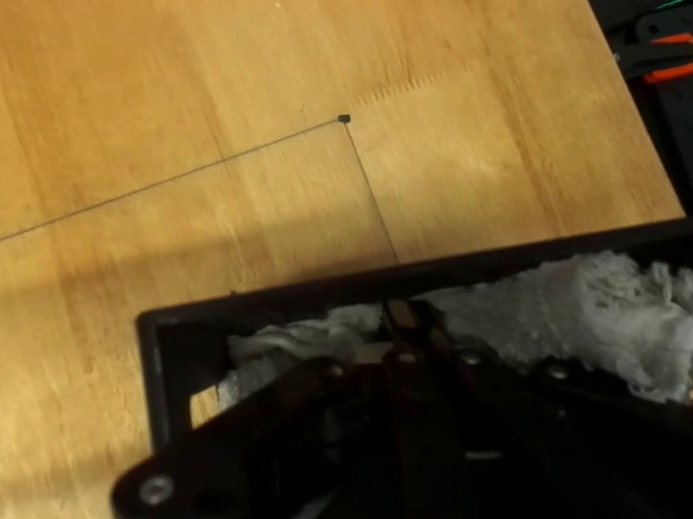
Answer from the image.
Question: Could you tell me how far apart point column 127, row 148 and point column 391, row 346 really are?
A) 28.0 centimeters
B) 18.1 centimeters
C) 43.1 centimeters
D) 11.8 centimeters
Answer: B)

Question: camera to point column 7, row 193 distance pls
A) 11.5 centimeters
B) 24.3 centimeters
Answer: B)

Question: Compute the depth difference, point column 81, row 407 minus point column 391, row 346.
A) 15.7 centimeters
B) 9.4 centimeters
Answer: B)

Question: What's nearer the camera in this picture, point column 656, row 188 or point column 94, row 427?
A) point column 656, row 188
B) point column 94, row 427
Answer: B)

Question: Camera-to-point column 269, row 195 range?
A) 9.3 centimeters
B) 25.5 centimeters
C) 13.0 centimeters
D) 18.2 centimeters
Answer: B)

Question: What's the length of the vector from point column 269, row 195 to point column 94, row 427?
A) 3.1 centimeters
B) 13.3 centimeters
C) 1.5 centimeters
D) 6.4 centimeters
Answer: B)

Question: Estimate the camera's range to point column 127, row 148.
A) 25.2 centimeters
B) 13.0 centimeters
Answer: A)

Question: What distance separates point column 656, row 188 from point column 81, row 407?
A) 43.9 centimeters
B) 29.5 centimeters
Answer: B)

